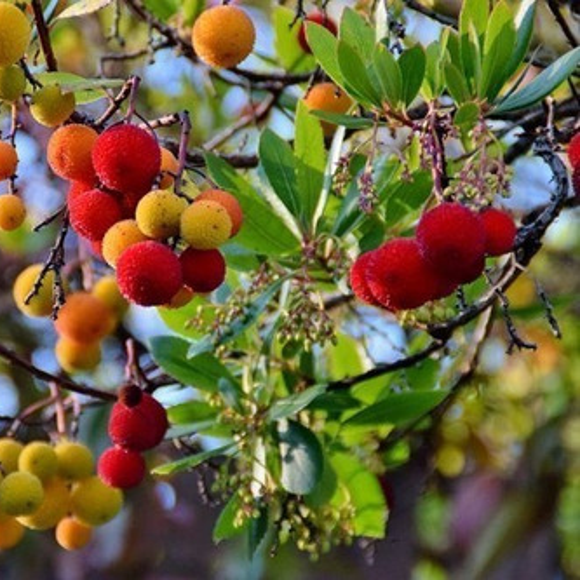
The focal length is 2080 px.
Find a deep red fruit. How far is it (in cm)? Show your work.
Position in the image: (403, 276)
Edge pixels: (371, 260), (445, 295)
Apparent size = sqrt((445 - 371)**2 + (295 - 260)**2) = 82 px
True size ~ 2.0 cm
Distance from the camera = focal length * true size / apparent size = 2080 * 2.0 / 82 = 50.7 cm
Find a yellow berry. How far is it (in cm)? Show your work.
Position in the image: (223, 35)
Edge pixels: (197, 54), (249, 18)
Apparent size = sqrt((249 - 197)**2 + (54 - 18)**2) = 63 px
True size ~ 1.8 cm
Distance from the camera = focal length * true size / apparent size = 2080 * 1.8 / 63 = 59.4 cm
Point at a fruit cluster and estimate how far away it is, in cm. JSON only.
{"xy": [16, 490], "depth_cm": 61.4}
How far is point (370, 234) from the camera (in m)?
0.606
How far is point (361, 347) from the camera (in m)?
0.696
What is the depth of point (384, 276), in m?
0.519
